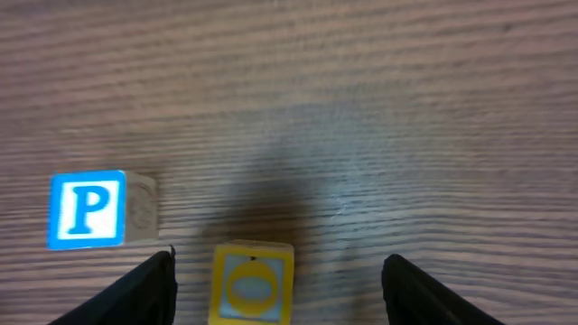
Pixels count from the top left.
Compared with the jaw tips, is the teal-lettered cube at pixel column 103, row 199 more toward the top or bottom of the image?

top

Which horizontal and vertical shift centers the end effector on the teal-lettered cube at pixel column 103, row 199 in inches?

left by 2.8, then up by 0.4

